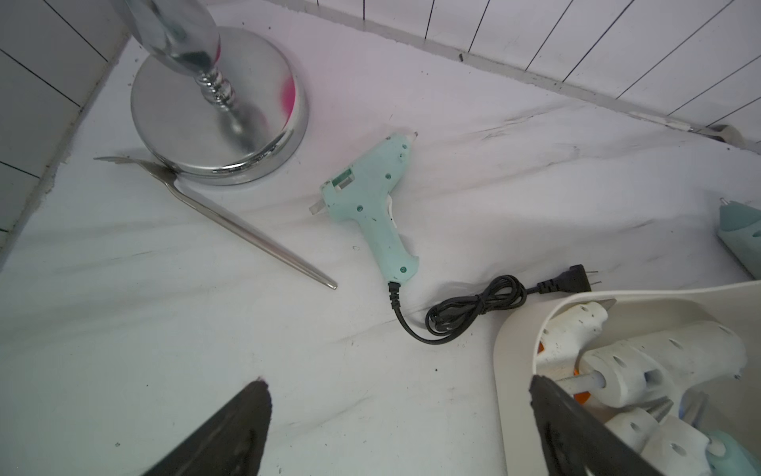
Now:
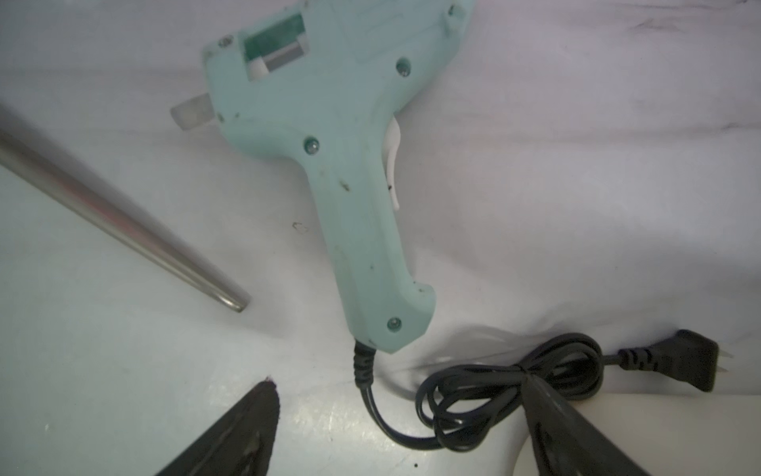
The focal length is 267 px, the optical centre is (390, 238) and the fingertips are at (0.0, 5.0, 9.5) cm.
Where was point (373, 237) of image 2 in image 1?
[387, 235]
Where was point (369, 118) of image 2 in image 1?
[378, 194]
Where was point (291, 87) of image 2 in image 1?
[350, 191]
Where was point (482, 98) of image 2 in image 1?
[424, 180]
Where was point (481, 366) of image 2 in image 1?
[455, 297]
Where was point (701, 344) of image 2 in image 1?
[575, 268]
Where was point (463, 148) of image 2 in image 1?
[421, 201]
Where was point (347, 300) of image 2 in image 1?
[381, 262]
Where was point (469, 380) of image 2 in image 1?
[449, 305]
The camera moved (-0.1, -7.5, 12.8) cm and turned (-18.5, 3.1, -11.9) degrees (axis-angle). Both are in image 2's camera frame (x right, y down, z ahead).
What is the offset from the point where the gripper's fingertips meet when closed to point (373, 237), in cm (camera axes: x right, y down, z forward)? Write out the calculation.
Match in image 1: (387, 235)
Lens distortion: small
Without the rotation = (387, 235) rotated by (18.5, -3.1, 11.9) degrees = (382, 144)
Parallax in y = 144 − 237 = -93 px
Pixels from centre = 144 − 238 = -94 px
Depth = (focal length × move down − pixels from centre × move ahead) ÷ parallax = (267 × (-7.5) − (-94) × 12.8) ÷ (-93) = (-2002.5 − (-1203.2)) ÷ (-93) = -799.3 ÷ (-93) = 8.6 cm
Right of the camera = (x − centre x) × depth ÷ focal length = (373 − 390) × 8.6 ÷ 267 = -0.5 cm
Down from the camera = (y − centre y) × depth ÷ focal length = (237 − 238) × 8.6 ÷ 267 = 0.0 cm
Offset = (right, down, depth) − fingertips = (-0.5, 0.0, 8.6) − (0.0, 5.0, 9.5) = (-0.5, -5.0, -0.9) cm
Would the fingertips close on that exact spot? no
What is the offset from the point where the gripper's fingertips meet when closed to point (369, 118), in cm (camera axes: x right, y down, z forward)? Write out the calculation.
Match in image 1: (378, 194)
Lens distortion: small, but non-square pixels can throw off triangulation
Depth ≈ 8.7 cm
Right of the camera ≈ -0.7 cm
Down from the camera ≈ -3.7 cm
Offset = (right, down, depth) − fingertips = (-0.7, -3.7, 8.7) − (0.0, 5.0, 9.5) = (-0.7, -8.7, -0.8) cm
Would the fingertips close on that exact spot? no
